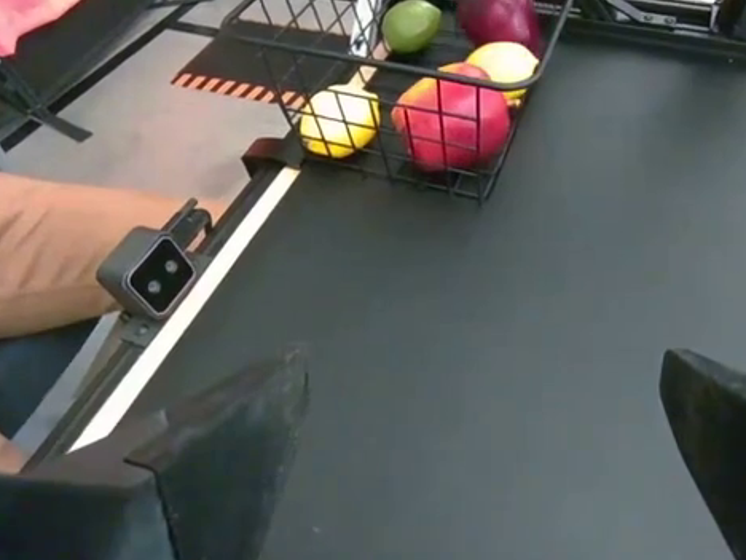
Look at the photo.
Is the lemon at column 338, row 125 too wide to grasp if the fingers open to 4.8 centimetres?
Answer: yes
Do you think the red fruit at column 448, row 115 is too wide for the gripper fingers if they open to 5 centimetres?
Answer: yes
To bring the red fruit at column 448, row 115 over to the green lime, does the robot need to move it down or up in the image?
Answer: up
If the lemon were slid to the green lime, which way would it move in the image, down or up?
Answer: up
